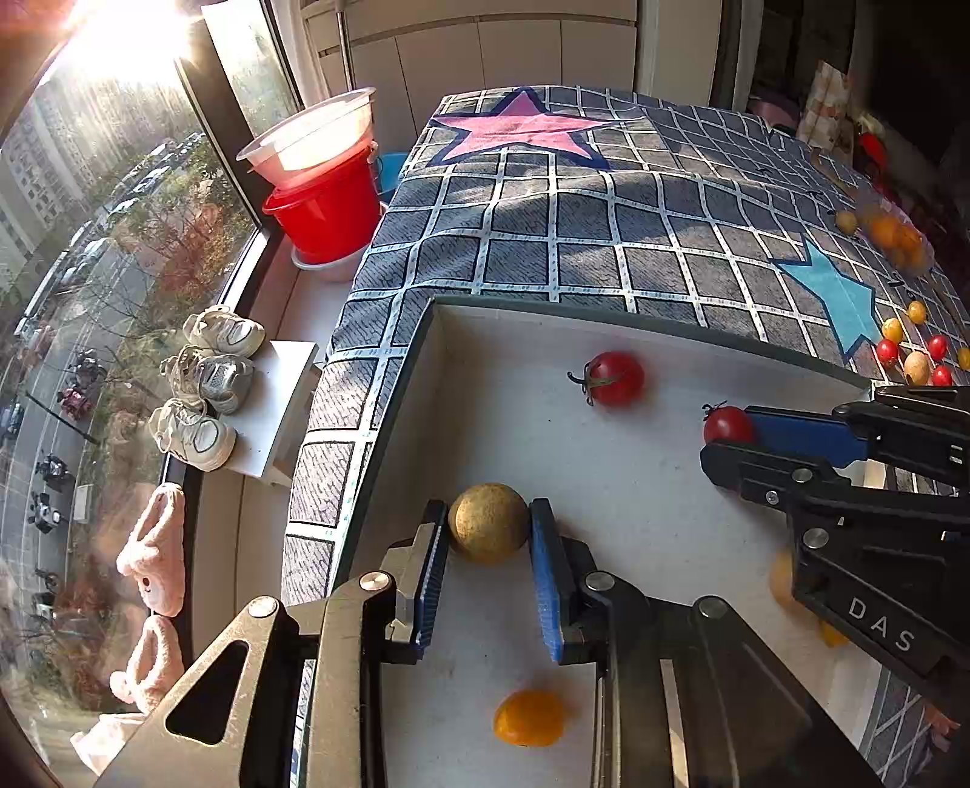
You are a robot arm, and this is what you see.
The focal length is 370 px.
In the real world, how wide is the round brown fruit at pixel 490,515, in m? 0.024 metres
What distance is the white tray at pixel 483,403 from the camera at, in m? 0.152 metres
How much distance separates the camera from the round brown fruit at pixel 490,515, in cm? 10.8 centimetres
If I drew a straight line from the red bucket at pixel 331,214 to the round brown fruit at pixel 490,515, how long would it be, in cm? 98.5 centimetres
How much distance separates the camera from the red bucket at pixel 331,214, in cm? 81.5 centimetres
